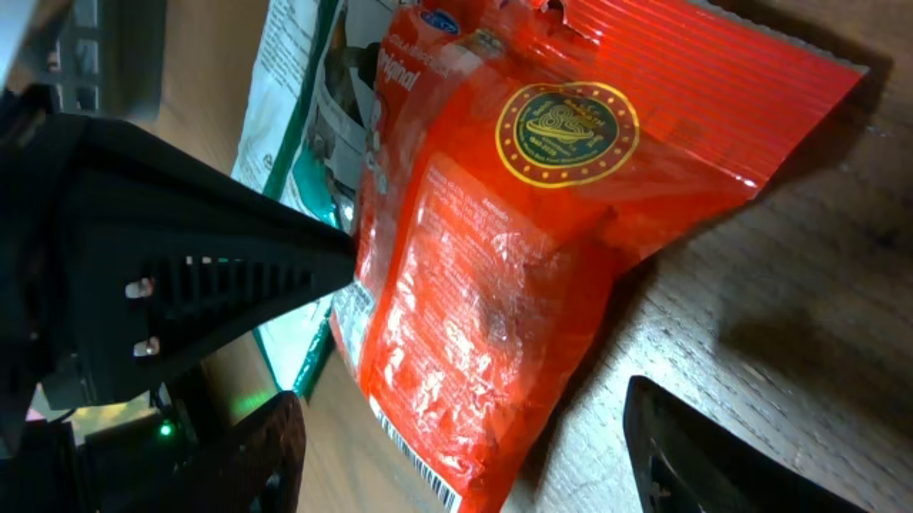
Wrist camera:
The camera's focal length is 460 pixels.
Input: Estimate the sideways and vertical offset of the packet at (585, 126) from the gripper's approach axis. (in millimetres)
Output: Right: 27 millimetres; up: 56 millimetres
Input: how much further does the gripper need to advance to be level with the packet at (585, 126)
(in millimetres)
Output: Approximately 25 millimetres
